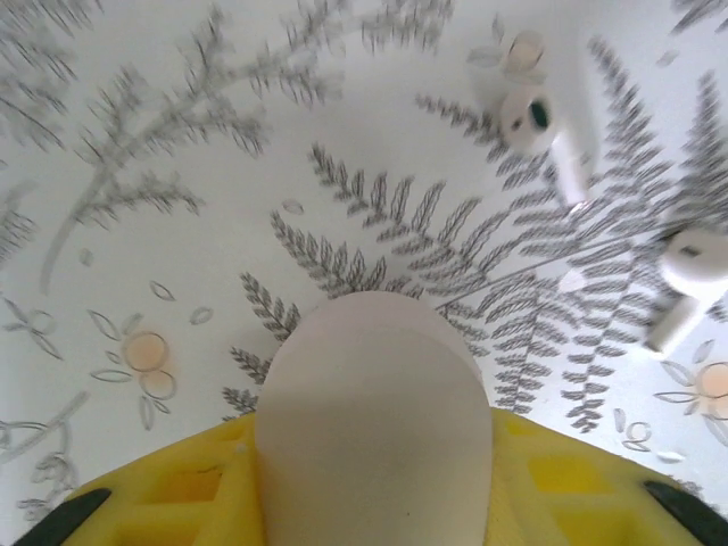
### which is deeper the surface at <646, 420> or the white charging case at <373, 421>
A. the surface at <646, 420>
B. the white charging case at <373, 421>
A

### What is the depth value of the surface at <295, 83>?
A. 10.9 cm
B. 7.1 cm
A

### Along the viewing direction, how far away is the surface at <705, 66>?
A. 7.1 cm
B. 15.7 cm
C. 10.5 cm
C

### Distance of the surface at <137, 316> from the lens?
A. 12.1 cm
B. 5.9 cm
A

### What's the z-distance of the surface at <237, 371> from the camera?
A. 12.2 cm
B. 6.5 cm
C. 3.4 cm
A

